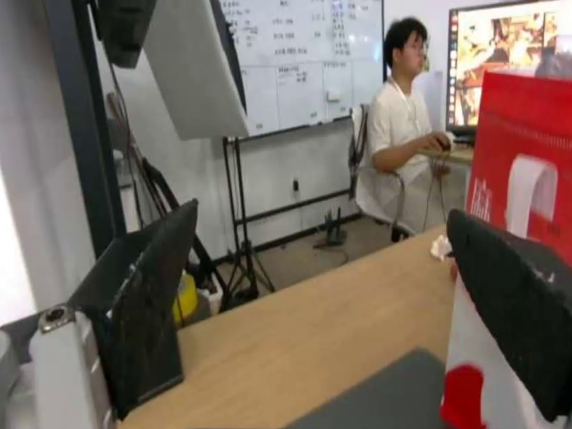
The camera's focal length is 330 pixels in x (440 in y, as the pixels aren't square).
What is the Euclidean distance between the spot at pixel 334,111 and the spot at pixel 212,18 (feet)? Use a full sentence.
The distance separating the spot at pixel 334,111 and the spot at pixel 212,18 is roughly 6.1 ft.

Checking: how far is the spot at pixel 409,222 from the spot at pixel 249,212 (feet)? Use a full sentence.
The spot at pixel 409,222 and the spot at pixel 249,212 are 5.1 ft apart.

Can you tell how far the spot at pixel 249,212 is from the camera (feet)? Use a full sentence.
The spot at pixel 249,212 appears at a camera distance of 9.9 ft.

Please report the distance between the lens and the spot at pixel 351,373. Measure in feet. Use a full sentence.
In this image, the depth of the spot at pixel 351,373 is roughly 1.5 ft.

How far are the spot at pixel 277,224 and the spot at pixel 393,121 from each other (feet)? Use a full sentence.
Going straight from the spot at pixel 277,224 to the spot at pixel 393,121 covers 4.8 ft.

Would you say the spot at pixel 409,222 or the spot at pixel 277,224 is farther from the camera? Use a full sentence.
Of the spot at pixel 409,222 and the spot at pixel 277,224, the more remote from the camera is the spot at pixel 277,224.

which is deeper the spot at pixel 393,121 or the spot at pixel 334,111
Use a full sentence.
Of the spot at pixel 393,121 and the spot at pixel 334,111, the more remote from the camera is the spot at pixel 334,111.

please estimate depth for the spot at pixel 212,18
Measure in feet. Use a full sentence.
The camera is separated from the spot at pixel 212,18 by 4.4 ft.

